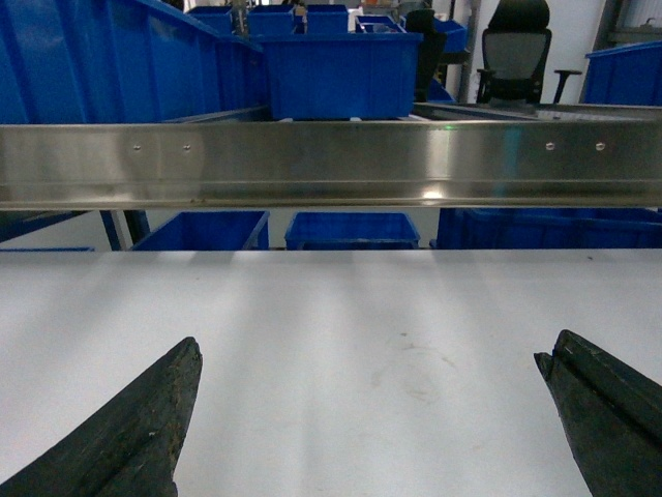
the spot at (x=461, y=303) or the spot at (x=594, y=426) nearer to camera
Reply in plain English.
The spot at (x=594, y=426).
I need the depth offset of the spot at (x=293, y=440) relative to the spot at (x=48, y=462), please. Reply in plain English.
Roughly 25.6 centimetres farther from the camera.
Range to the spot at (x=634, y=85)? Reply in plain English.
It's about 109.7 centimetres away.
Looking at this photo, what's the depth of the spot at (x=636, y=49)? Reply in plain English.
Roughly 107.6 centimetres from the viewpoint.
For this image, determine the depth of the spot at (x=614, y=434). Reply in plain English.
8.1 centimetres from the camera.
